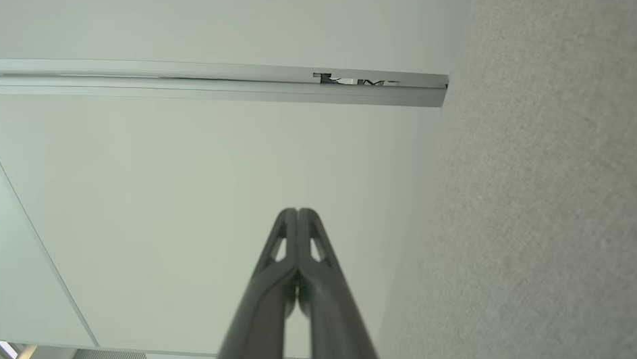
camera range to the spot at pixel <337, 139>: 0.73 m.
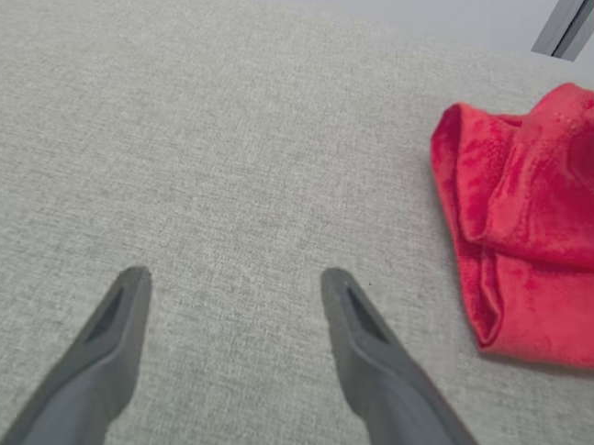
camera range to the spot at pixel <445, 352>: 0.15 m.
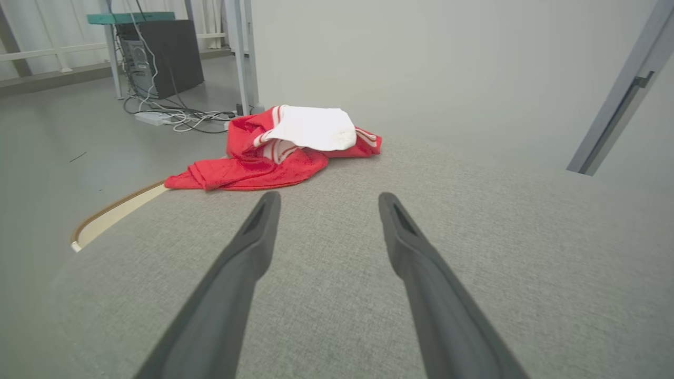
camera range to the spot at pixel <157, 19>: 1.50 m.
